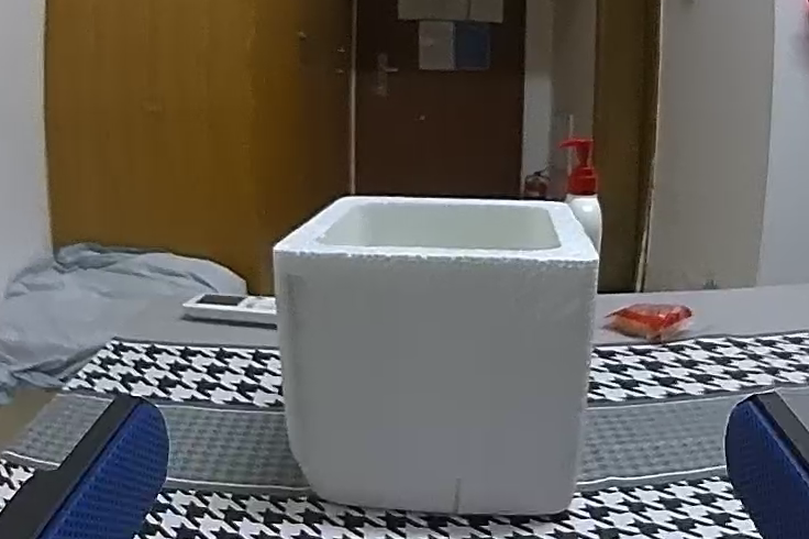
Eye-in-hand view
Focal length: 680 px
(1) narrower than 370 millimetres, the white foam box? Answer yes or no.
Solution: Yes.
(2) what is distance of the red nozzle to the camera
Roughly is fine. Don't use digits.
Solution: Six hundred thirty-six millimetres.
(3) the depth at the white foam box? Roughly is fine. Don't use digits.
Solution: Three hundred fifty-seven millimetres.
